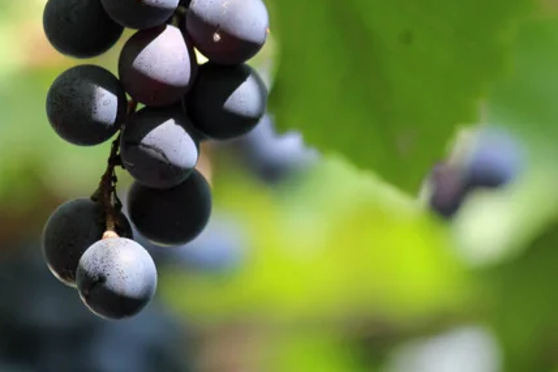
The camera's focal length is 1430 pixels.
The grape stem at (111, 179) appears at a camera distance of 0.248 m.
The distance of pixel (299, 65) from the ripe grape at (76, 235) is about 0.096 m.
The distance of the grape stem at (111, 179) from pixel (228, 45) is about 0.031 m.
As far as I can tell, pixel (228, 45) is 0.243 m from the camera.
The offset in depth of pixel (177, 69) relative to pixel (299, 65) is -0.084 m.
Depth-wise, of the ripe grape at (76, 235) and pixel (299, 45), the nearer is the ripe grape at (76, 235).
